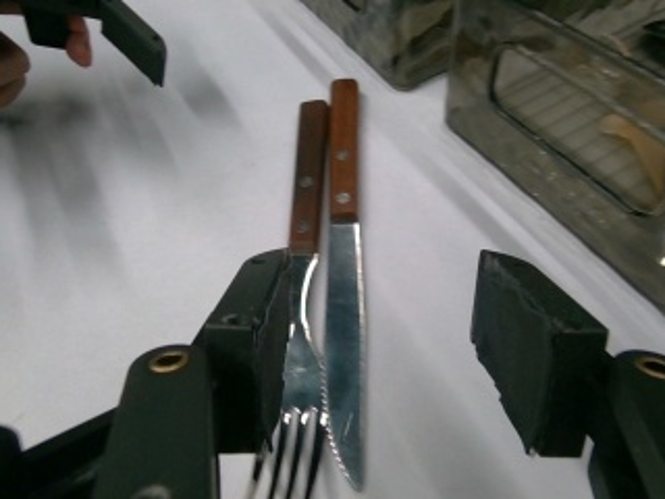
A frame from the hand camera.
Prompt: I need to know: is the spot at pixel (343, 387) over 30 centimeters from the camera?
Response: no

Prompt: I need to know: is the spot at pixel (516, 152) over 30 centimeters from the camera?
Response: no

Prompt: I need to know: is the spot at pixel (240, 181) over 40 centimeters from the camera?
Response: no

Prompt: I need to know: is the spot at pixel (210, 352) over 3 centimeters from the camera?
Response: yes

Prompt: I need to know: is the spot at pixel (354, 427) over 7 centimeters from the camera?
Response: yes

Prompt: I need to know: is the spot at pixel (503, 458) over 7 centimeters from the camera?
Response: yes

